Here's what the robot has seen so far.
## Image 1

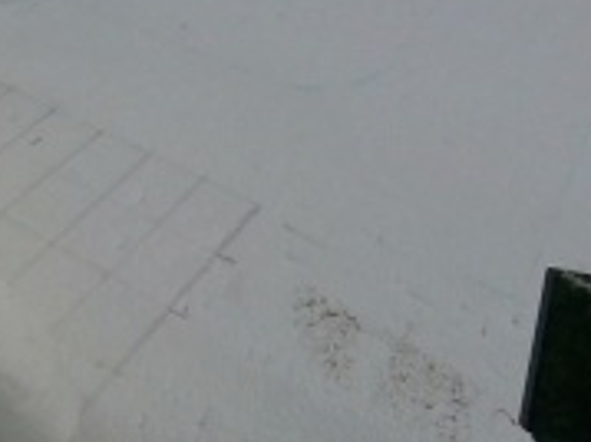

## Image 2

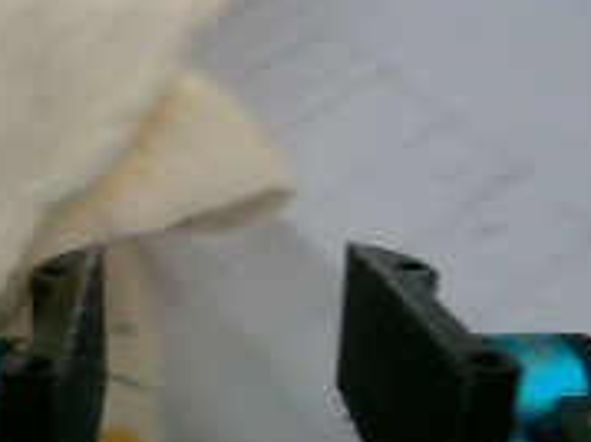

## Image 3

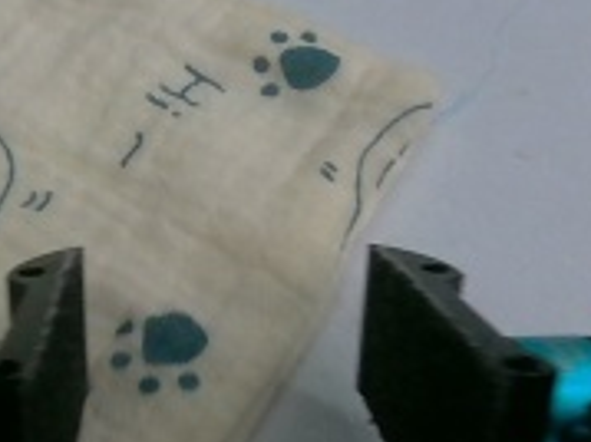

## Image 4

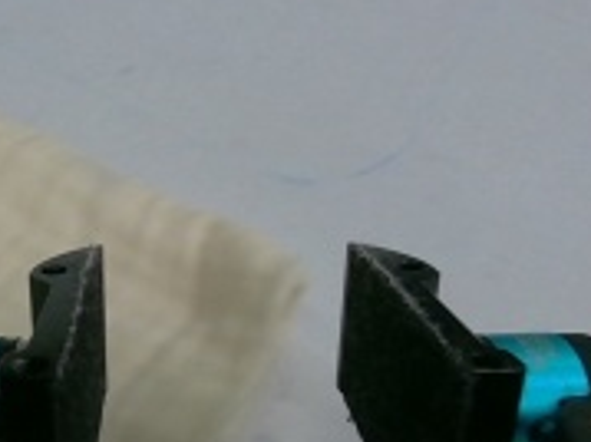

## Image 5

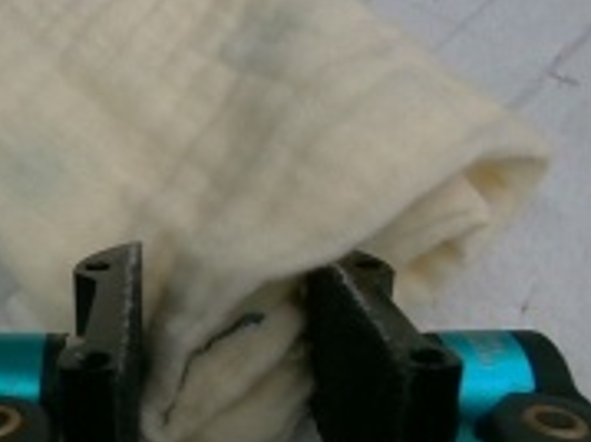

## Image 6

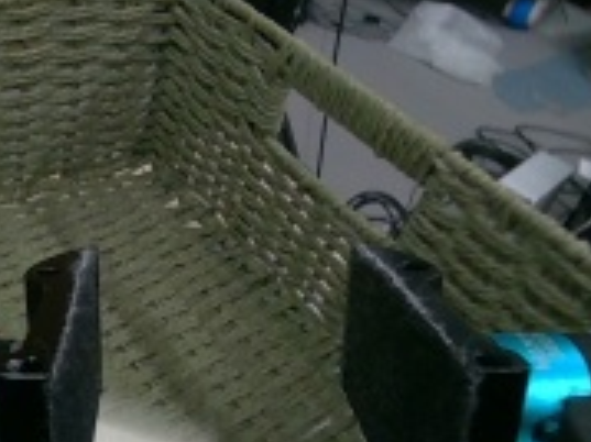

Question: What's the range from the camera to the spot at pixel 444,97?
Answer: ~2105 mm

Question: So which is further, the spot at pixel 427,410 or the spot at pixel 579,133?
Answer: the spot at pixel 579,133

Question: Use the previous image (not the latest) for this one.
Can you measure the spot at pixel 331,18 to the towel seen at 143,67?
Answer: ~29 mm

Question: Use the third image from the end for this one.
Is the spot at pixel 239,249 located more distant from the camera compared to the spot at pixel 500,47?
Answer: no

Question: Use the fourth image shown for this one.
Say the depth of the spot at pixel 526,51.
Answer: ~252 mm

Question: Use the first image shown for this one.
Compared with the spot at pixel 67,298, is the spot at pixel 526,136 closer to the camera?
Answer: no

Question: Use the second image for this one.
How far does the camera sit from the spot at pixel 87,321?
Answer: ~84 mm

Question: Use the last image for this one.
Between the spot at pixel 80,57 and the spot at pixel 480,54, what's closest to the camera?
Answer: the spot at pixel 80,57

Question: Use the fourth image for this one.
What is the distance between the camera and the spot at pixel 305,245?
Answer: ~173 mm

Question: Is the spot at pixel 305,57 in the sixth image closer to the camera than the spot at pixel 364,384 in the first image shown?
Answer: no

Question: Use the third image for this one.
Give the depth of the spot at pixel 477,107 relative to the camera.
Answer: ~152 mm

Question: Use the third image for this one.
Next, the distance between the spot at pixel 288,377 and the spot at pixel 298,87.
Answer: ~61 mm

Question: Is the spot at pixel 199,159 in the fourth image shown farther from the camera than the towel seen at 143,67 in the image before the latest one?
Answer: yes

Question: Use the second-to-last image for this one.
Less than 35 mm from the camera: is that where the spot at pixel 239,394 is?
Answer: no

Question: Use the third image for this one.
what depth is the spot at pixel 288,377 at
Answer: ~113 mm

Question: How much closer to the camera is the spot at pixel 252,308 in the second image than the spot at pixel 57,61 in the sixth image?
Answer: 188 mm

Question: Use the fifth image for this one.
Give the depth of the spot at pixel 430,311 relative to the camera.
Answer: ~109 mm

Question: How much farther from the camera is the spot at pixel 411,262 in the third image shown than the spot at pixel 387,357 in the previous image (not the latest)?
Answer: 24 mm

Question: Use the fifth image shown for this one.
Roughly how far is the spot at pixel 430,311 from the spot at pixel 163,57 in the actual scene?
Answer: ~56 mm

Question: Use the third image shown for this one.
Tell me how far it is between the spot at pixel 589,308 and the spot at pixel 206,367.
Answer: ~66 mm

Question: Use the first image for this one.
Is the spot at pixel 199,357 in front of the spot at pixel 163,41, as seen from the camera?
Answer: yes

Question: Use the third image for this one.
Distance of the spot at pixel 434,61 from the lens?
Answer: ~158 mm

